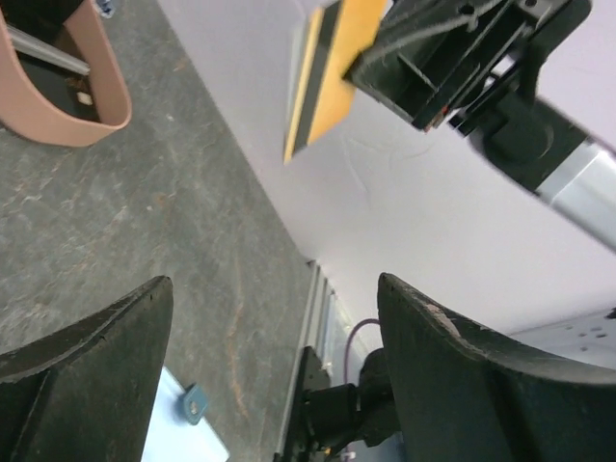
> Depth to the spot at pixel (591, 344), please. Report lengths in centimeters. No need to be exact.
39 cm.
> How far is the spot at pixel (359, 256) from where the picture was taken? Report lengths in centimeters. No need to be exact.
75 cm.
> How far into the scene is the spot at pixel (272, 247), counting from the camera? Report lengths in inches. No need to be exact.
24 in.
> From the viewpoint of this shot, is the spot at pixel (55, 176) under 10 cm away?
No.
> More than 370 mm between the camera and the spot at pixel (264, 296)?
Yes.
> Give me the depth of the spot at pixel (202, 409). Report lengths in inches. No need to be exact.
12 in.
